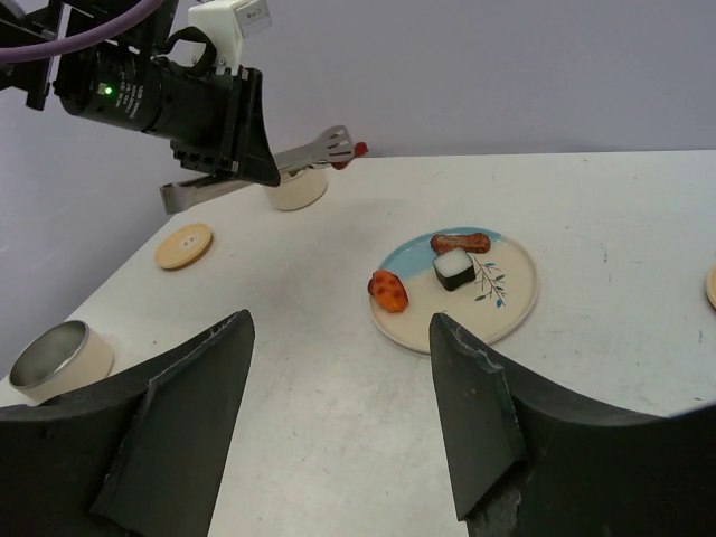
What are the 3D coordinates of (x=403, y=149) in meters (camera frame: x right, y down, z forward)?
(0.085, -0.239, 0.833)

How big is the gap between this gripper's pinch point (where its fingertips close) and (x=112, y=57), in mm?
277

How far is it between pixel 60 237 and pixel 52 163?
13.3 cm

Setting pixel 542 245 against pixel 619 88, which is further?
pixel 619 88

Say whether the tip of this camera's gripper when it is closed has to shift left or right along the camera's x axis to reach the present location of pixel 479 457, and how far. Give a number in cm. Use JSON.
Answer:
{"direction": "right", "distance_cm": 3.1}

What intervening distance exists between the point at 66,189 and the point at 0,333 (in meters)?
0.276

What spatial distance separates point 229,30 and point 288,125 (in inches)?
22.42

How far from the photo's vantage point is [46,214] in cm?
78.2

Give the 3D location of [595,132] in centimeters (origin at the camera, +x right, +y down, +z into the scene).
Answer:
(35.9, -21.6, 65.7)

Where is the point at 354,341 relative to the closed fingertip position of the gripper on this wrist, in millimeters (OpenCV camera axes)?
(1, 65, 389)

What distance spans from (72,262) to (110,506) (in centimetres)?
91.5

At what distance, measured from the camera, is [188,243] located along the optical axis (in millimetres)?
814

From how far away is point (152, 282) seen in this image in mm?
779

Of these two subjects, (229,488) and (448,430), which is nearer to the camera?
(448,430)

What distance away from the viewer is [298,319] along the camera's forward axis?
596mm

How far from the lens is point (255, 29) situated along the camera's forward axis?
369 millimetres

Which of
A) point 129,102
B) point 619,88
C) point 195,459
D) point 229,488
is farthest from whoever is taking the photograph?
point 619,88

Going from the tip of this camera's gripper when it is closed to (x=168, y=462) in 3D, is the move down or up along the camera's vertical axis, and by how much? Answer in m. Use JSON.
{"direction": "down", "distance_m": 0.020}

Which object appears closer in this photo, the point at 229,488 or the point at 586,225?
the point at 229,488

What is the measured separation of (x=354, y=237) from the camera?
690 millimetres

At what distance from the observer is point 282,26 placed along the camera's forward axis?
0.750 m

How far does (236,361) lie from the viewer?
131 millimetres

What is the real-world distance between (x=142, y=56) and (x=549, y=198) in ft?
1.740

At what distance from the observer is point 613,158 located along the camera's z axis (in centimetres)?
64.5

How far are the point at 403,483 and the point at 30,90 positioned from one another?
1.362 feet

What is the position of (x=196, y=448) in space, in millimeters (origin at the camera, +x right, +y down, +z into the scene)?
(-37, 40, 100)

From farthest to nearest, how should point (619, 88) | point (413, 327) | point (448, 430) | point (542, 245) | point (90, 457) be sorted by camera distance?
point (619, 88)
point (542, 245)
point (413, 327)
point (448, 430)
point (90, 457)
